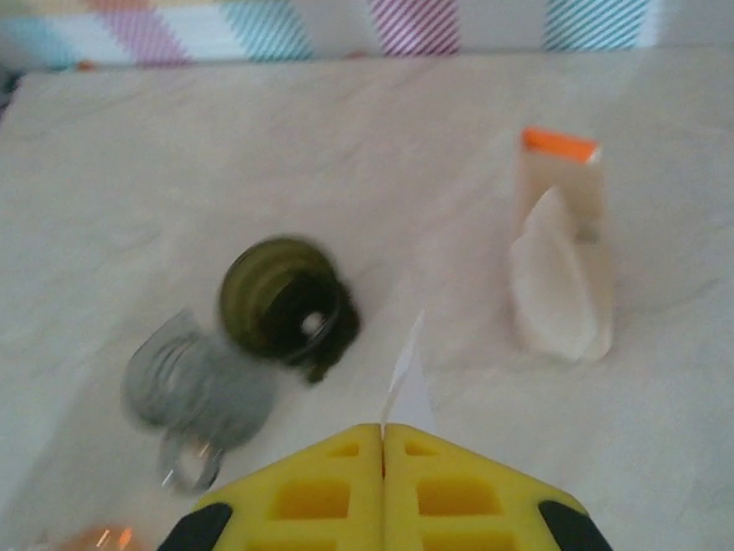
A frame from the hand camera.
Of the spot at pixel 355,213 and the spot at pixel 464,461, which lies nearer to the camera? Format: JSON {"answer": "spot at pixel 464,461"}
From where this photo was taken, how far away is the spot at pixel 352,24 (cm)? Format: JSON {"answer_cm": 52.4}
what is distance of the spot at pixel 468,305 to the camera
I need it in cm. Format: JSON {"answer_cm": 43.2}
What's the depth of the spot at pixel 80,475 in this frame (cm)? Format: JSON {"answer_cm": 46.5}
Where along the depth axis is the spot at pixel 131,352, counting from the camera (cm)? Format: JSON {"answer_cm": 49.9}
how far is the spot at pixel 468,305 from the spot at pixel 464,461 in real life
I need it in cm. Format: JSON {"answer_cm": 36.5}
